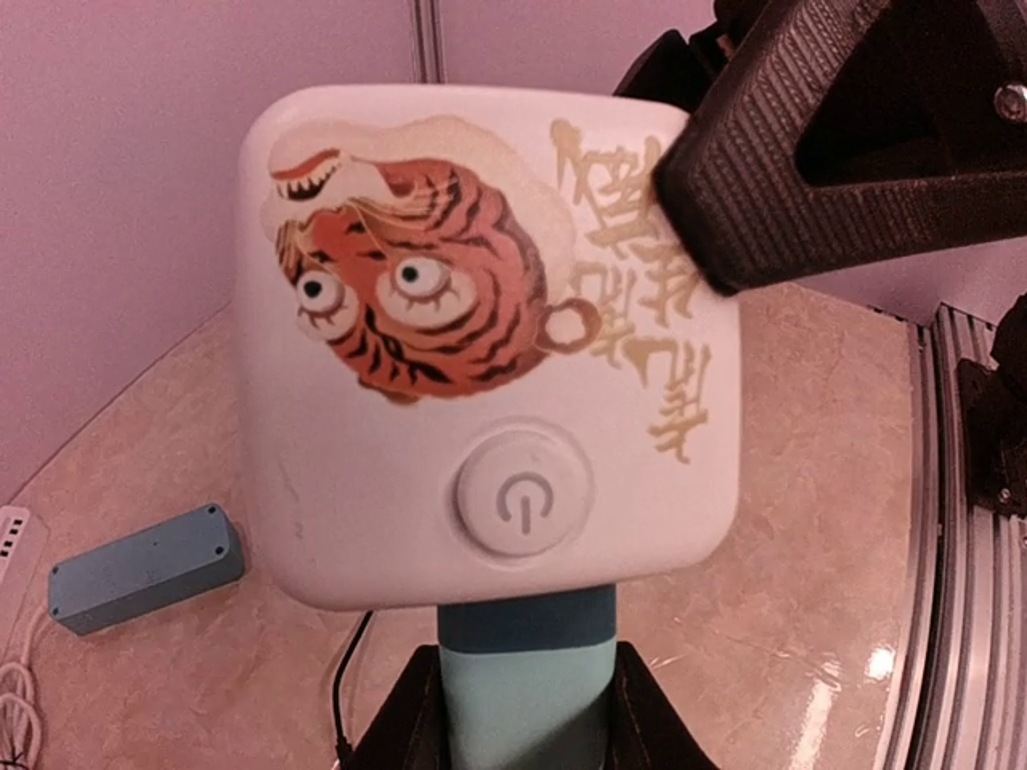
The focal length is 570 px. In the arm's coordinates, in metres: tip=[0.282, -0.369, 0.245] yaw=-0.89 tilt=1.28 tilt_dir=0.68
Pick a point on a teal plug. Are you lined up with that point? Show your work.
Teal plug: pixel (527, 674)
Where the gripper would land if lowered vertically: (522, 666)
Error right in the picture ≈ 0.001 m
Error up in the picture ≈ -0.008 m
Picture right, in the arm's axes = (cos(yaw), sin(yaw)) = (cos(-0.89), sin(-0.89)) = (0.629, -0.777)
Picture up, in the arm's axes = (-sin(yaw), cos(yaw)) = (0.777, 0.629)
Move = error right × picture right + error up × picture up = 0.001 × (0.629, -0.777) + (-0.008) × (0.777, 0.629) = (-0.006, -0.006) m
Target = tip + move = (0.282, -0.369) + (-0.006, -0.006) = (0.276, -0.375) m
Length of the move = √((-0.006)² + (-0.006)²) = 0.008 m
Lined up (within 0.02 m)? 0.008 < 0.02, so yes
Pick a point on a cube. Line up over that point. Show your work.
Cube: pixel (482, 337)
Where the gripper would land if lowered vertically: (522, 666)
Error right in the picture ≈ -0.003 m
Error up in the picture ≈ 0.008 m
Picture right, in the arm's axes = (cos(yaw), sin(yaw)) = (cos(-0.89), sin(-0.89)) = (0.629, -0.777)
Picture up, in the arm's axes = (-sin(yaw), cos(yaw)) = (0.777, 0.629)
Move = error right × picture right + error up × picture up = -0.003 × (0.629, -0.777) + 0.008 × (0.777, 0.629) = (0.004, 0.007) m
Target = tip + move = (0.282, -0.369) + (0.004, 0.007) = (0.286, -0.362) m
Length of the move = √(0.004² + 0.007²) = 0.008 m
Lined up already (within 0.02 m)? 0.008 < 0.02, so yes
